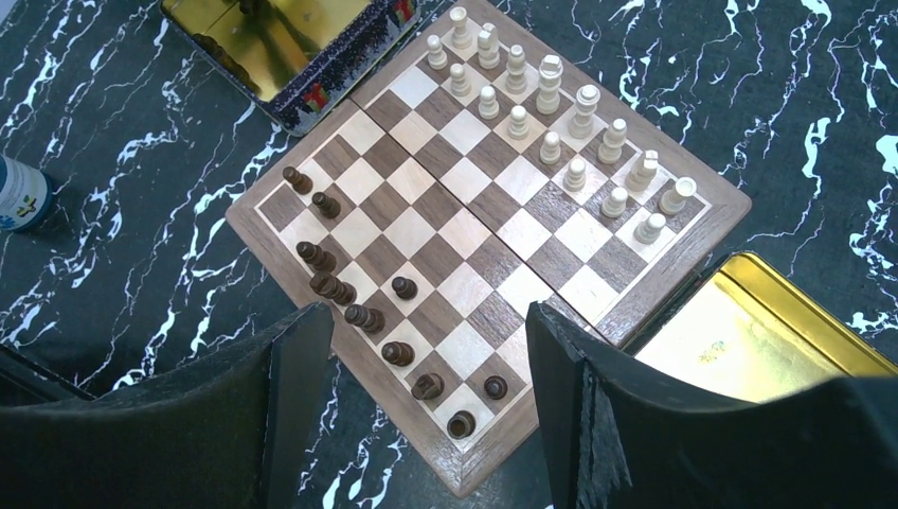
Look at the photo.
(1) Distance of the board at x=444, y=188 from the lens? No need to be exact.
Solution: 14 inches
(2) Which is closer to the manipulator's fingertips, the gold tray at x=753, y=344 or the dark pawn at x=316, y=257?
Solution: the dark pawn
